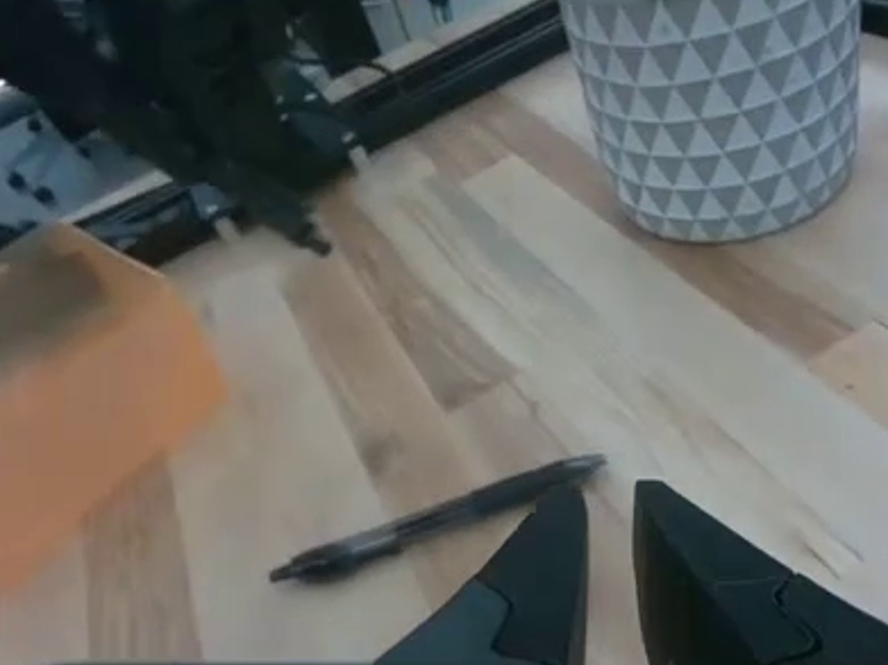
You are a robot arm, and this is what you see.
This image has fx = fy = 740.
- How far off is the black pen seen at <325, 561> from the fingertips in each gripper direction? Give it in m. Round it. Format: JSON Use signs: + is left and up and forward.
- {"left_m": 0.10, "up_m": -0.12, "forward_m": 0.15}
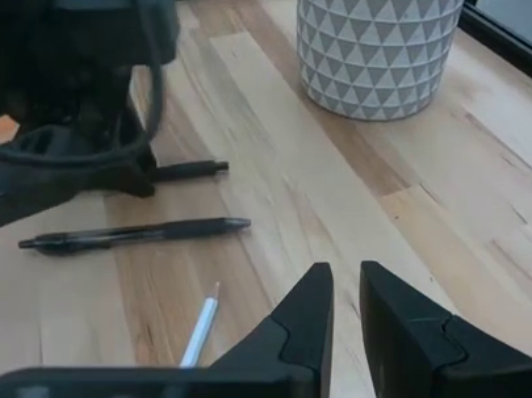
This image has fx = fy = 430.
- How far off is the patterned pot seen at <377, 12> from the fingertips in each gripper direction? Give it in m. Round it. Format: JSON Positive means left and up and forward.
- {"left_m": -0.04, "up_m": 0.08, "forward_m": 0.22}
